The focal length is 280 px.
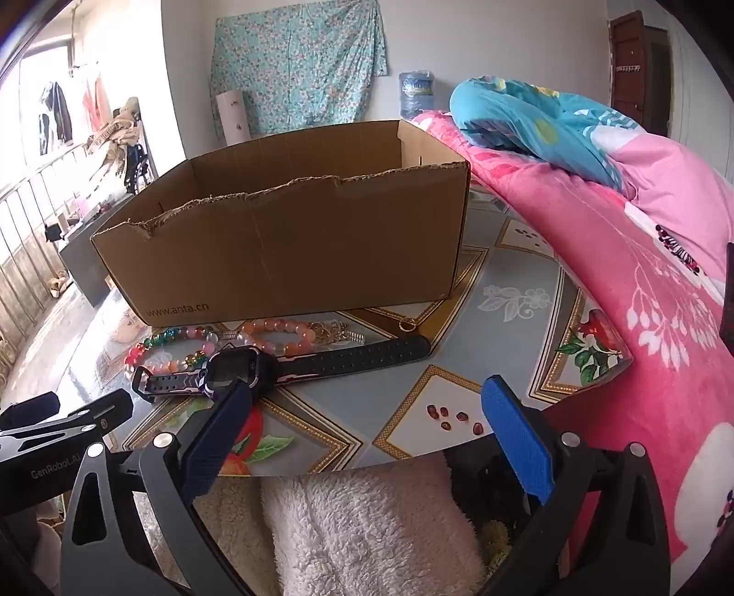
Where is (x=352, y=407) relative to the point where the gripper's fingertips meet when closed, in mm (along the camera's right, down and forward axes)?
(-8, 29, 38)

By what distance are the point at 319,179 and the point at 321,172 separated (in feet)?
0.780

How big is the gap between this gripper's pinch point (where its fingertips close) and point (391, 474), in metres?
0.066

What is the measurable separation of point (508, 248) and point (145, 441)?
0.359m

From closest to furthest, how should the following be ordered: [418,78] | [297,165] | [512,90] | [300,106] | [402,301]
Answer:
[402,301], [297,165], [512,90], [418,78], [300,106]

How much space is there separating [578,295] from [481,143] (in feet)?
1.450

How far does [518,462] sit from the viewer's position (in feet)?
0.224

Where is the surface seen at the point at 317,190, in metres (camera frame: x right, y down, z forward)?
(-0.027, -0.066, 0.153)

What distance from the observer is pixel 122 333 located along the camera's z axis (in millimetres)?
225

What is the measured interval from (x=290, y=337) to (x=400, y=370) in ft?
0.284

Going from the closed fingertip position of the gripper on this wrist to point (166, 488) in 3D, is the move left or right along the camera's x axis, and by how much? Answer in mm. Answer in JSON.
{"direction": "left", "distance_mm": 49}

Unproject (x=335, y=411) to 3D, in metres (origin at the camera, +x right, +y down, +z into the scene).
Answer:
(-0.018, 0.067, 0.166)

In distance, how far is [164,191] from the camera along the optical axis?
0.840ft

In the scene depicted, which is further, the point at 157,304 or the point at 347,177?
the point at 347,177

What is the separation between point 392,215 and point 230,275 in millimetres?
124

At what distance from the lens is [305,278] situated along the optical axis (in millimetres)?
201

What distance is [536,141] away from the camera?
389mm

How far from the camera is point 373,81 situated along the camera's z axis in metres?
1.635

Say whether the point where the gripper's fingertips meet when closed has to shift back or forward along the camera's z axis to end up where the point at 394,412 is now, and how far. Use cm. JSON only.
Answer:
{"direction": "forward", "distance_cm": 3.4}

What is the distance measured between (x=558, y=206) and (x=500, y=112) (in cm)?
25.4

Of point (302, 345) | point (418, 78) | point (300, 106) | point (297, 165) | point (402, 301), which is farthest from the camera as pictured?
point (300, 106)

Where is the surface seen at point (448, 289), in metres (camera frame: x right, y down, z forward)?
(0.069, -0.012, 0.220)

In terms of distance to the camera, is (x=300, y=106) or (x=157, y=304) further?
(x=300, y=106)

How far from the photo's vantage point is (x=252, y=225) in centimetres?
16.5

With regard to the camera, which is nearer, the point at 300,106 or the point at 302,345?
the point at 302,345

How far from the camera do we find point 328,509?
128mm

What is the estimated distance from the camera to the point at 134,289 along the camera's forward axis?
19.2cm
